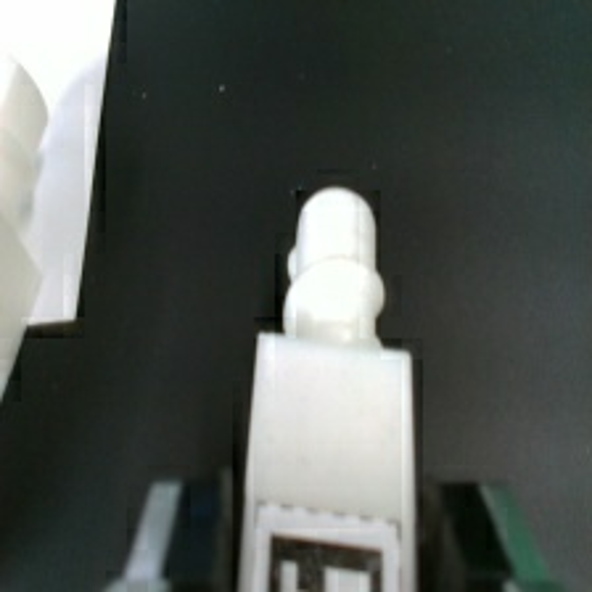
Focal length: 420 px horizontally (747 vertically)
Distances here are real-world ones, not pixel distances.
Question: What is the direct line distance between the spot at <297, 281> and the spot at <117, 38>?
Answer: 10.4 cm

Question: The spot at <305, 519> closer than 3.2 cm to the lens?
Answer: No

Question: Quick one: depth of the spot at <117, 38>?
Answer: 15.0 cm

